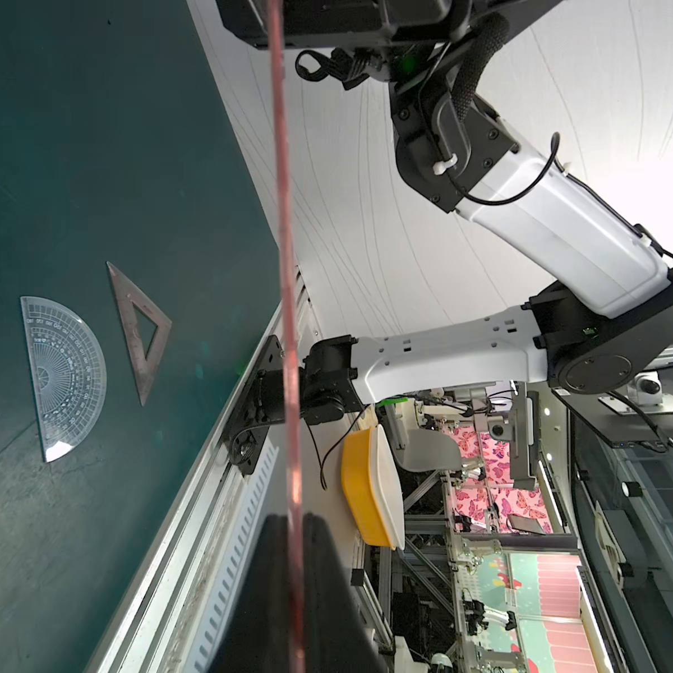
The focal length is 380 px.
How far away does the semicircular protractor sit from the point where this was shot?
A. 11 inches
B. 7 inches
C. 3 inches
D. 5 inches
=> A. 11 inches
To pick up the semicircular protractor, how wide is it across? Round it.
=> 2 inches
